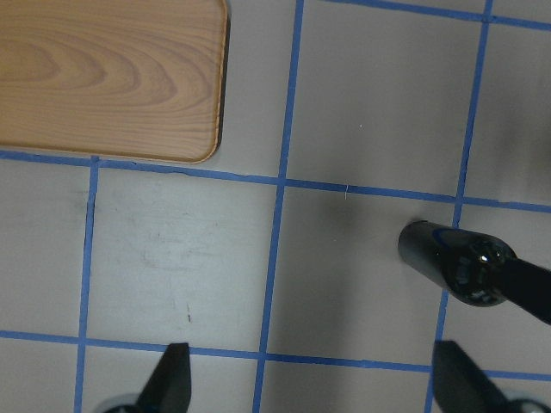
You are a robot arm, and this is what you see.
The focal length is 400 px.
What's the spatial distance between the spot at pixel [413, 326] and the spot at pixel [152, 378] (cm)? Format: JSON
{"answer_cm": 49.6}
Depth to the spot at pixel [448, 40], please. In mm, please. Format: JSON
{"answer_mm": 518}
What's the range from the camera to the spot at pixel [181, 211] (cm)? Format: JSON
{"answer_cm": 52.2}
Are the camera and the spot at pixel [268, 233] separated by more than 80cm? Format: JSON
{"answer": false}
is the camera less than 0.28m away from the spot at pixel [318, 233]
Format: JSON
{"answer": false}
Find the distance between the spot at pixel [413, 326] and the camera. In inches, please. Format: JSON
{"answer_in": 21.6}
